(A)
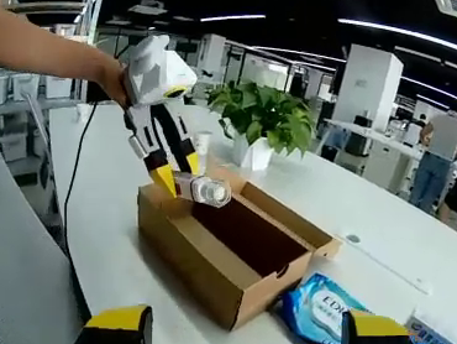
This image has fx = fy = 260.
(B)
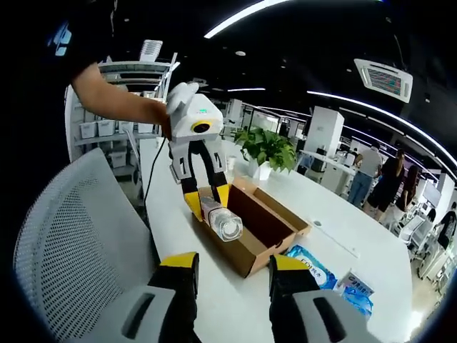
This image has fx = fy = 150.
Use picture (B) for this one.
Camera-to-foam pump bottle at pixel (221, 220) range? 0.17 meters
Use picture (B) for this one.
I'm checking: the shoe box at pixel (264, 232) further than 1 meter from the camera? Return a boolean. false
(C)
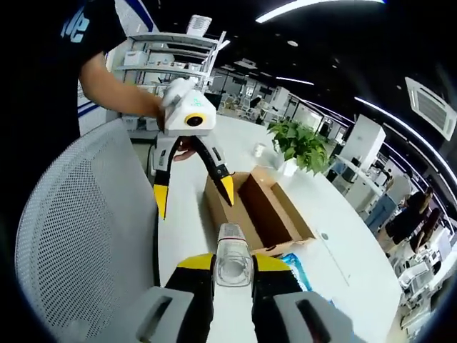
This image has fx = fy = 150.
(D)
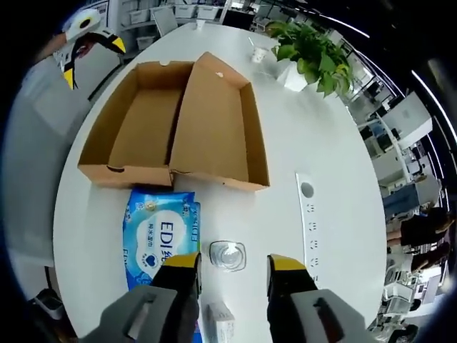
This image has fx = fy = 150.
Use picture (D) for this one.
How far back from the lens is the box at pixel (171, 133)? 0.28 meters
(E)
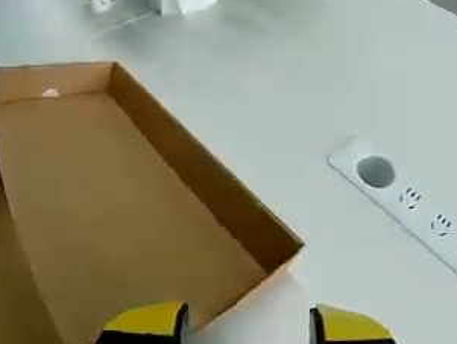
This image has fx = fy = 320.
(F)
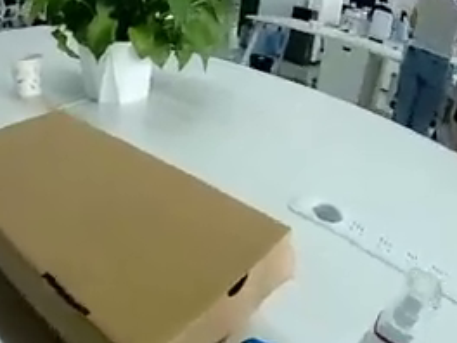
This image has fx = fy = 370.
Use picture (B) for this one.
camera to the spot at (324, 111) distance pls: 4.37 meters
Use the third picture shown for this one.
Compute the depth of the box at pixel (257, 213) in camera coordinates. 0.47 meters
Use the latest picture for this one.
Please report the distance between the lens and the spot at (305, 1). 4.90 meters
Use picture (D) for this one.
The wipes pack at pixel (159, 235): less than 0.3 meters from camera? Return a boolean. true
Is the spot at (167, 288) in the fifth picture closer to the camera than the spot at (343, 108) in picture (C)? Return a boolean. true
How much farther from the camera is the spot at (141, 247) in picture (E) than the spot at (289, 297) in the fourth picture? 0.16 meters
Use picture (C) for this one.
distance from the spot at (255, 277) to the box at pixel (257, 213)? 0.40 meters
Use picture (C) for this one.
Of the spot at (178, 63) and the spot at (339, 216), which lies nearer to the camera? the spot at (339, 216)
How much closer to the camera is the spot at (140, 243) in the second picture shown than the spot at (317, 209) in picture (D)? 0.04 meters
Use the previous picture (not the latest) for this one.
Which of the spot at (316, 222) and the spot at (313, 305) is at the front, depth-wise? the spot at (313, 305)
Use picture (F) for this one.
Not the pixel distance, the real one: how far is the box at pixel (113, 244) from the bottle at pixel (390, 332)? 0.18 meters
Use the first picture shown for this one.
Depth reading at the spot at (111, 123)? 1.18 meters
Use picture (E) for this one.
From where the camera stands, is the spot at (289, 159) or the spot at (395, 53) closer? the spot at (289, 159)
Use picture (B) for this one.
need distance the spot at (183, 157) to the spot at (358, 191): 2.97 meters
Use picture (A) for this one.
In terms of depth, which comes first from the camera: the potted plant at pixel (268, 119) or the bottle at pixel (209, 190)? the bottle
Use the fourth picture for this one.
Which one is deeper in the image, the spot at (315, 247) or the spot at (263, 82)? the spot at (263, 82)
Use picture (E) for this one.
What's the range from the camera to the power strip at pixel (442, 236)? 0.25 meters
